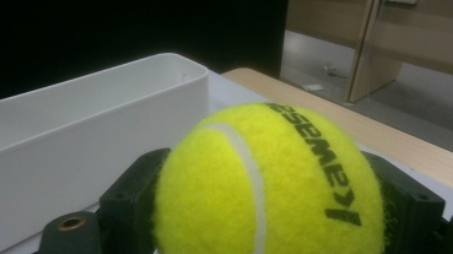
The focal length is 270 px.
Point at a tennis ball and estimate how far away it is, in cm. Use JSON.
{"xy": [268, 217], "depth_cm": 5.6}
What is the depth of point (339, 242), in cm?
5.7
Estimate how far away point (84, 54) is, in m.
1.006
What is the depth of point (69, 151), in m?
0.223
